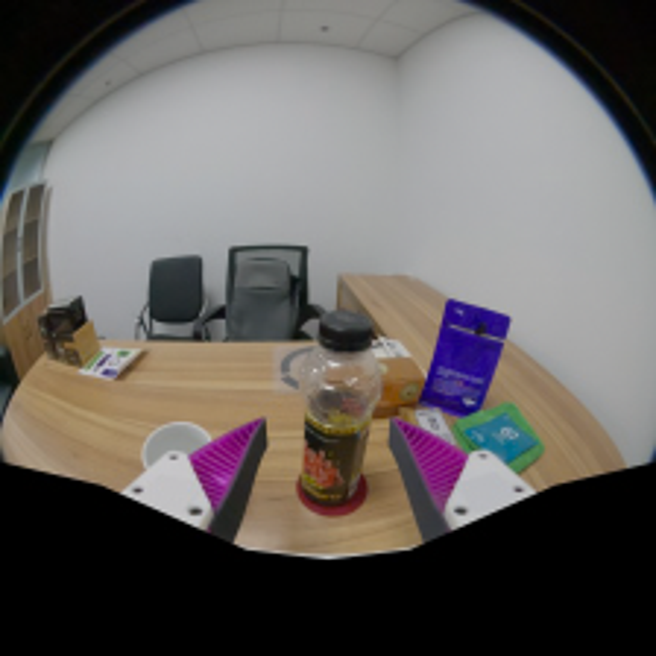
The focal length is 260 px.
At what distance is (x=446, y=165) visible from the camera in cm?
98.3

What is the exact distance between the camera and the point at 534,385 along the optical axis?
0.484m

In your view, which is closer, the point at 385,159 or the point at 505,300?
the point at 505,300

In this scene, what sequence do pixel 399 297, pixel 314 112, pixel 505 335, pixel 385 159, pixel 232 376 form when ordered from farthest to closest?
pixel 385 159
pixel 314 112
pixel 399 297
pixel 232 376
pixel 505 335

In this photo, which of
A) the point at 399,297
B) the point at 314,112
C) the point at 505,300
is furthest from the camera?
the point at 314,112

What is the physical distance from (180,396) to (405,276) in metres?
1.340

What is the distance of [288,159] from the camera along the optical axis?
135.4 centimetres

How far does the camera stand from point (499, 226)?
0.751 metres

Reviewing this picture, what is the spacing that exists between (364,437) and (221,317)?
46.14 inches

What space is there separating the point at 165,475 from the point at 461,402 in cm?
45.3

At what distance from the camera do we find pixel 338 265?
170.6 cm

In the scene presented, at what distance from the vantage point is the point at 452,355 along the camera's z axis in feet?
1.318

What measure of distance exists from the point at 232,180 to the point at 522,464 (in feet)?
5.964

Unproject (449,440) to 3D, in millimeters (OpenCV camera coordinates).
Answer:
(175, 167, 317)

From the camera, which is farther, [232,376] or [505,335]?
[232,376]

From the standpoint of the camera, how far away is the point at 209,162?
125.3 centimetres

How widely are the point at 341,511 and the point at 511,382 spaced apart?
51.1cm

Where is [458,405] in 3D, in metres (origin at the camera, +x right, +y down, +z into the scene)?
(0.232, 0.143, 0.405)

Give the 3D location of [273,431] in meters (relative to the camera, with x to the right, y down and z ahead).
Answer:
(-0.086, 0.163, 0.366)

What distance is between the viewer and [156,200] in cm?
126.6

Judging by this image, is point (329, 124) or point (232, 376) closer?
point (232, 376)

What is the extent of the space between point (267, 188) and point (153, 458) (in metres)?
1.592

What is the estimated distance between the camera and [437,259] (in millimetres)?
1194
